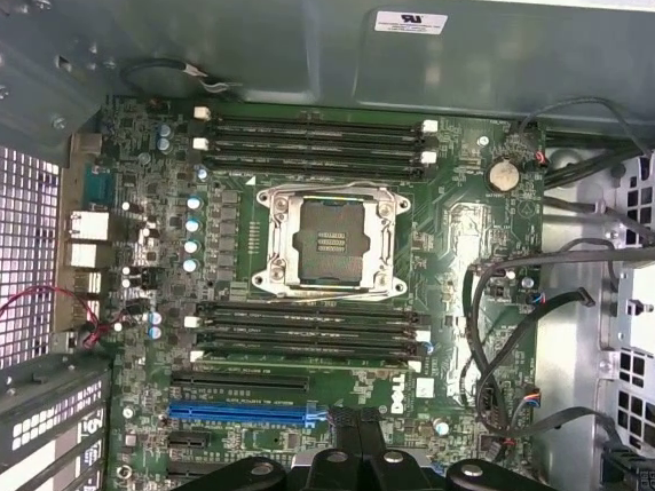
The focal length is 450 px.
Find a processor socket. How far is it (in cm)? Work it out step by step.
Location: (330, 232)
Endpoints: (267, 239), (394, 244)
Size in pixels = sqrt((394 - 267)^2 + (244 - 239)^2) = 127 px
True size: about 8.5 cm
Distance = focal length * true size / size in pixels = 450 * 8.5 / 127 = 30.1 cm
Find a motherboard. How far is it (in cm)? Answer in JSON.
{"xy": [297, 250], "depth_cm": 30.2}
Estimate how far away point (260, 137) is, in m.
0.303
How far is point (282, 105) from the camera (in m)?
0.311
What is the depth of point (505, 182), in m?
0.303
